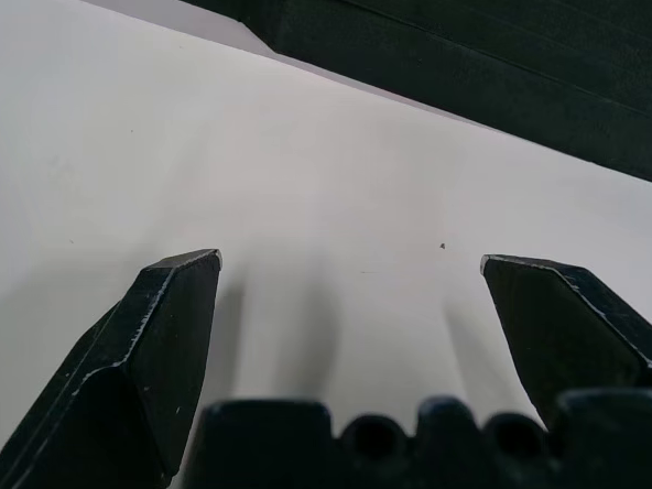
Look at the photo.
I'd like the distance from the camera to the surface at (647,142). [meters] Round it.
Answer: ~0.27 meters
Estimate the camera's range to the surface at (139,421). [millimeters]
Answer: ~62 millimeters
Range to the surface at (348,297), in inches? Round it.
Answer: ~5 inches
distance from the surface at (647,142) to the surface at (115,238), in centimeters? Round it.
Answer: ~31 centimeters
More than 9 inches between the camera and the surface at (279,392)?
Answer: no
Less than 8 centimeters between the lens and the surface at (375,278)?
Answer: no
